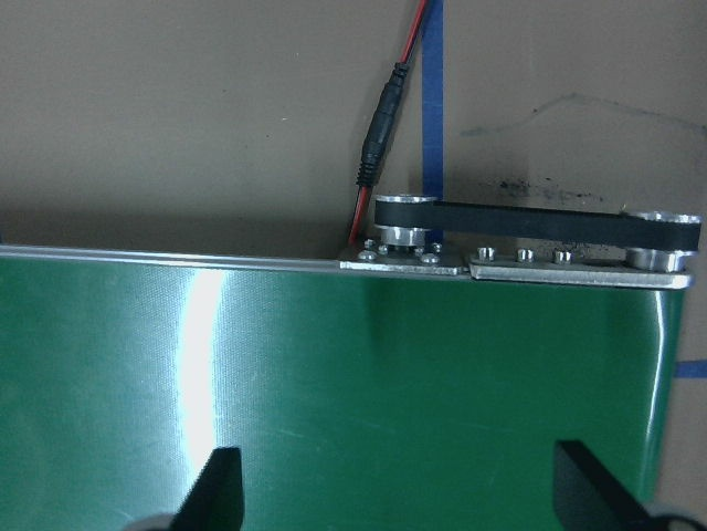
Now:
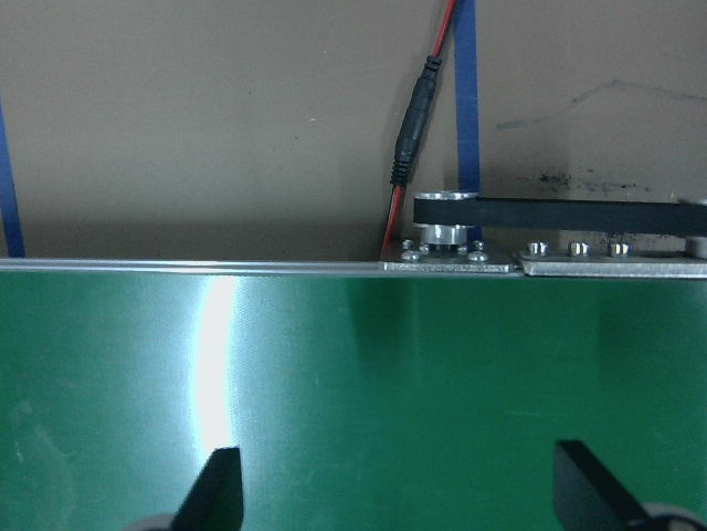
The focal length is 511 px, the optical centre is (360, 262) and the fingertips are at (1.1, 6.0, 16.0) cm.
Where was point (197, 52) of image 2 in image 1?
[173, 49]
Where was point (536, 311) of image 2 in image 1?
[481, 313]
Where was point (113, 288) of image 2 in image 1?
[102, 278]
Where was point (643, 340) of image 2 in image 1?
[580, 344]
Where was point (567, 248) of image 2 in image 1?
[515, 253]
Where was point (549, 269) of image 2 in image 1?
[494, 273]
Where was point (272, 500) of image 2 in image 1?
[262, 499]
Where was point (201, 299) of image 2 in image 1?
[185, 292]
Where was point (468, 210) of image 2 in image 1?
[425, 214]
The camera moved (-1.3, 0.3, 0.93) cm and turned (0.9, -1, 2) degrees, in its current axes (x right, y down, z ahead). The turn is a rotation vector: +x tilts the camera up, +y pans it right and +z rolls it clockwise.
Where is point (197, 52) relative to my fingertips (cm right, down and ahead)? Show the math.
Match in image 1: (173, 49)
Lens distortion: small
With the camera's turn undone = (173, 49) rotated by (-0.9, 1, -2) degrees = (177, 66)
Disparity in x = 177 - 197 = -20 px
Pixels from centre = 177 - 360 = -183 px
Depth = (focal length × move right - pixels from centre × move ahead) / disparity = (511 × (-1.3) - (-183) × 0.93) / (-20) = (-664.3 - (-170.19)) / (-20) = -494.11 / (-20) = 24.7 cm
Right of the camera = (x - centre x) × depth / focal length = (197 - 360) × 24.7 / 511 = -7.9 cm
Down from the camera = (y - centre y) × depth / focal length = (52 - 262) × 24.7 / 511 = -10.2 cm
Offset = (right, down, depth) - fingertips = (-7.9, -10.2, 24.7) - (1.1, 6.0, 16.0) = (-9.0, -16.2, 8.7) cm
Between the fingers? no
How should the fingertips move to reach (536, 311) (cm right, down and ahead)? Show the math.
Match in image 1: (481, 313)
Lens distortion: small
With the camera's turn undone = (481, 313) rotated by (-0.9, 1, -2) degrees = (493, 317)
Disparity in x = 493 - 536 = -43 px
Pixels from centre = 493 - 360 = 133 px
Depth = (focal length × move right - pixels from centre × move ahead) / disparity = (511 × (-1.3) - 133 × 0.93) / (-43) = (-664.3 - 123.69) / (-43) = -787.99 / (-43) = 18.3 cm
Right of the camera = (x - centre x) × depth / focal length = (536 - 360) × 18.3 / 511 = 6.3 cm
Down from the camera = (y - centre y) × depth / focal length = (311 - 262) × 18.3 / 511 = 1.8 cm
Offset = (right, down, depth) - fingertips = (6.3, 1.8, 18.3) - (1.1, 6.0, 16.0) = (5.2, -4.2, 2.3) cm
Between the fingers? no
